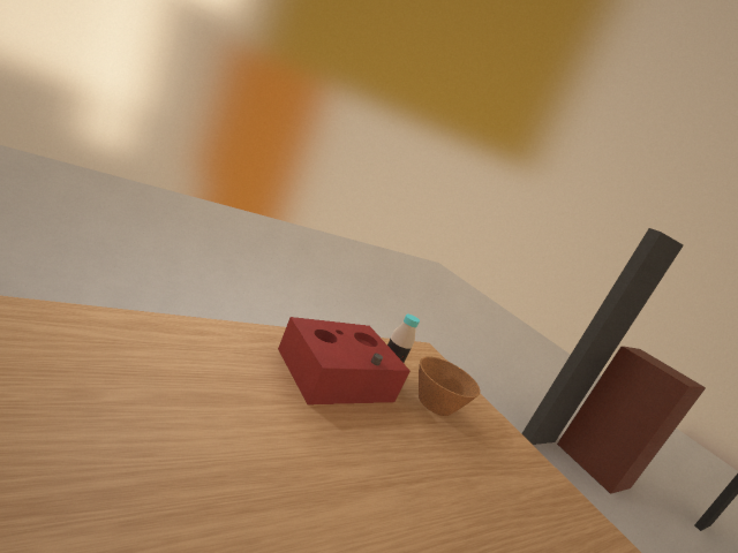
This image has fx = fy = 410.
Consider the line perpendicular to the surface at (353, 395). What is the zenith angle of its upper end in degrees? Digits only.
90
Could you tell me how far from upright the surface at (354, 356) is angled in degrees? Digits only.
90
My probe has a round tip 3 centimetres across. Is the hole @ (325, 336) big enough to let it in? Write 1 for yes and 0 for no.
1
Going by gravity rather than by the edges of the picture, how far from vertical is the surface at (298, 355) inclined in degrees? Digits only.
0
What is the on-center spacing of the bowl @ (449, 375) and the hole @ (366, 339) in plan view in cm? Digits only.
18
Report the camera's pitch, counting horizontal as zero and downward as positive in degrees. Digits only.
16
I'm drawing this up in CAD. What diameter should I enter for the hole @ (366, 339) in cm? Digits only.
5
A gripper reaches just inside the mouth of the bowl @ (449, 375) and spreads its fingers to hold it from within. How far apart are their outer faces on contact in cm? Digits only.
12
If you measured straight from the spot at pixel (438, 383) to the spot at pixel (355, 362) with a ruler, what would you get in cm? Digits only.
25
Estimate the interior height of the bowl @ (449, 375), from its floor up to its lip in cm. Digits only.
6
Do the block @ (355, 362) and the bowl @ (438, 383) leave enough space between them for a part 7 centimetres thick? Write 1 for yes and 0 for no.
0
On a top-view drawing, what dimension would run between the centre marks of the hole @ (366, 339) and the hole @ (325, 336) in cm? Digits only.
9
